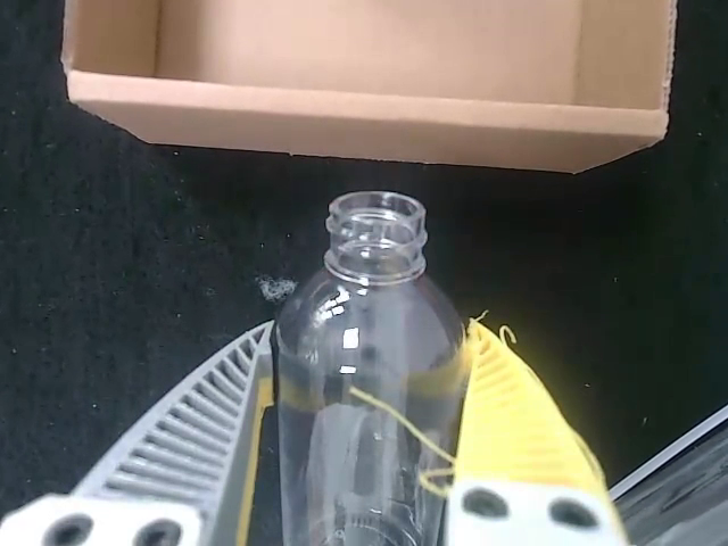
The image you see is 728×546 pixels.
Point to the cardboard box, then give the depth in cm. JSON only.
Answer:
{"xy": [364, 120], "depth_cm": 14.3}

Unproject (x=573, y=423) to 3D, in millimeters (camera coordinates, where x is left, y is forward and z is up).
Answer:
(-81, 188, -57)

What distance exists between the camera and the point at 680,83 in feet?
0.643

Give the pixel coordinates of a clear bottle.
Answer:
[366, 377]

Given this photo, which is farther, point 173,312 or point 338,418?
point 173,312

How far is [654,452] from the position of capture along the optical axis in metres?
0.185

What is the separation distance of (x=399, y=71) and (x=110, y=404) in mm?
162

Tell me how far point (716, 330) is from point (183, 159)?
0.207 metres

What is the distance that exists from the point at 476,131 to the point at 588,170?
0.225 feet

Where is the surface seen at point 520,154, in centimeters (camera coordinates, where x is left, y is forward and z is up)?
(-5.6, 17.3, 3.7)

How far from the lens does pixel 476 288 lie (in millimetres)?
195

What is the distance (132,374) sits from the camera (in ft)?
0.623

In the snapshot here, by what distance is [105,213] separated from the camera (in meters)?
0.193

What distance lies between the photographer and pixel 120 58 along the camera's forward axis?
16.3cm

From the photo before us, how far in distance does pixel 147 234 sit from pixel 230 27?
8.3cm

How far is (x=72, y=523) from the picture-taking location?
0.071 m

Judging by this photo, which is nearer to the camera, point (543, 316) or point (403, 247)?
point (403, 247)

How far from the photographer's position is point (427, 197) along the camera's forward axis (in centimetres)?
19.5
